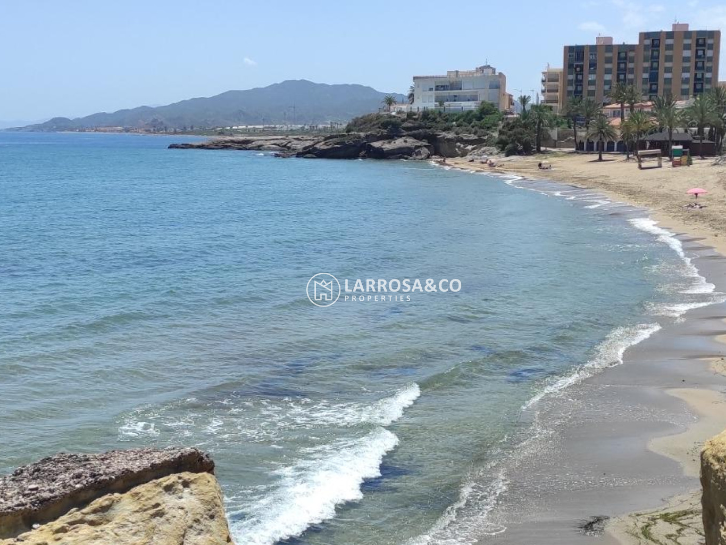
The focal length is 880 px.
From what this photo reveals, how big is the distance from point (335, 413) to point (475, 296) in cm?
1346

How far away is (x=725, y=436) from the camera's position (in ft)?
33.5

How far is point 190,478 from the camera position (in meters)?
8.71

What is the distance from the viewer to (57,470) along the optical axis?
28.0ft

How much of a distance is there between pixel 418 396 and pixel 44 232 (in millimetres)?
33862

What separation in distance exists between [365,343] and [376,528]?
1118 centimetres

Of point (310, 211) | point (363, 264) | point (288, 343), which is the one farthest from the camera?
point (310, 211)

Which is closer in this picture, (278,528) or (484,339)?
(278,528)

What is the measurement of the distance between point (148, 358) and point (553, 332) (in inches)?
439

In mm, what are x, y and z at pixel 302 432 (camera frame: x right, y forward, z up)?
(-1166, 17116, -3105)

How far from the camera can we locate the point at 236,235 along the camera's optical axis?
1884 inches

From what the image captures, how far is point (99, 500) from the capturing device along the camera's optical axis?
8.22 meters

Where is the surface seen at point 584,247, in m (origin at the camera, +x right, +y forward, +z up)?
(10.51, 41.70, 1.17)

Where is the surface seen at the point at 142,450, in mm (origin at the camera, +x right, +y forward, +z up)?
(-2250, 9046, -1820)

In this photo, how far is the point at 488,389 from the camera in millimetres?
19859

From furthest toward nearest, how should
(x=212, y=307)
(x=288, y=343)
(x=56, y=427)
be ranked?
1. (x=212, y=307)
2. (x=288, y=343)
3. (x=56, y=427)

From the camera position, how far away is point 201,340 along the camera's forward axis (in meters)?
24.4

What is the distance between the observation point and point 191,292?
103ft

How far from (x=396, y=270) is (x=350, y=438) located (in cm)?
2016

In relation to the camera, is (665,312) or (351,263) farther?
(351,263)

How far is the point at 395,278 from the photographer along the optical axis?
34.5 meters

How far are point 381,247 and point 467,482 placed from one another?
2952 cm

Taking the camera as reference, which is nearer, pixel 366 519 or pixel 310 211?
pixel 366 519
